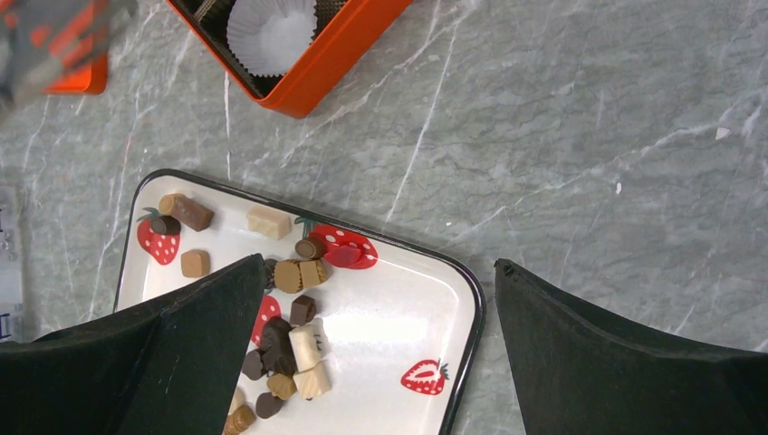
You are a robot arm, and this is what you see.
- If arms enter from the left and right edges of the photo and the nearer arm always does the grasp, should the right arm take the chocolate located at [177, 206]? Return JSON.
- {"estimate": "no"}
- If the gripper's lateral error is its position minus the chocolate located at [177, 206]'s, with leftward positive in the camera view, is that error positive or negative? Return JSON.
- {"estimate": "negative"}
